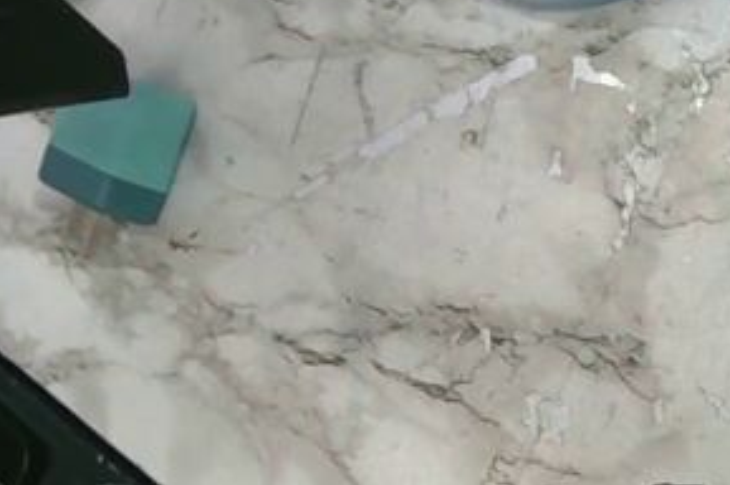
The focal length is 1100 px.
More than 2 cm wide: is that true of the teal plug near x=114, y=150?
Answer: yes
